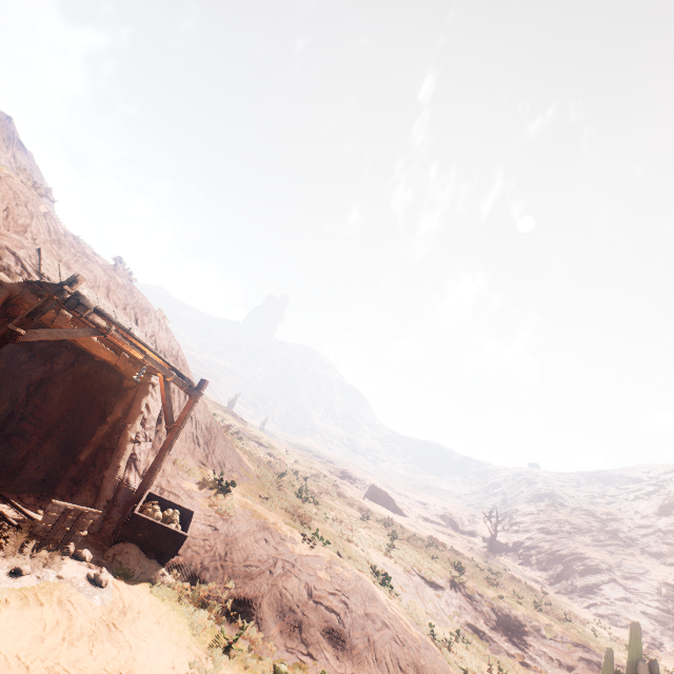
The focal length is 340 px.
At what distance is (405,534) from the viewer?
32438 millimetres

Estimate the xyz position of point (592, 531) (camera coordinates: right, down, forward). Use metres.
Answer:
(40.54, 30.85, 53.50)

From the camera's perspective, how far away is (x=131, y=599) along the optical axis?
23.2 feet

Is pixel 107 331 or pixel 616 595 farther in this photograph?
pixel 616 595

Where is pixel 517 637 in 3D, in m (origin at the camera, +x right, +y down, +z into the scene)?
(9.50, 15.82, 17.73)

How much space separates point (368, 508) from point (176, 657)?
3458 centimetres

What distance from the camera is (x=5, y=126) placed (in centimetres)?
3203

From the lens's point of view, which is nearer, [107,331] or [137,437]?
[107,331]

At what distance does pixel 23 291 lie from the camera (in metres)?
8.30

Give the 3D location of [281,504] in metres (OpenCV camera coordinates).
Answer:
(-2.52, 7.64, 15.34)

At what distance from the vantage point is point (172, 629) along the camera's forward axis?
6832 millimetres

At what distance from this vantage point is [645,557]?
46531 mm

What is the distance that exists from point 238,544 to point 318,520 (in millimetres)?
7329

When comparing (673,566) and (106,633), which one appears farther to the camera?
(673,566)

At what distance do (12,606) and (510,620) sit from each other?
75.4 feet

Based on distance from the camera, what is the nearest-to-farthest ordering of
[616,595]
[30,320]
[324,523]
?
[30,320], [324,523], [616,595]

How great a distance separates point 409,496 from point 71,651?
73023 millimetres

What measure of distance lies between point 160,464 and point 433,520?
6060cm

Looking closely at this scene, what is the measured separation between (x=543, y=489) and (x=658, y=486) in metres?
20.6

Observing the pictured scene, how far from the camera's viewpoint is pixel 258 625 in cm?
805

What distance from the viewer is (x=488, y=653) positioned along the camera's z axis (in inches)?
615

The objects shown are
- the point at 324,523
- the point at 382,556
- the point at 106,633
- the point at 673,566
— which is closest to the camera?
the point at 106,633

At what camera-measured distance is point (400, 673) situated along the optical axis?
28.8 ft
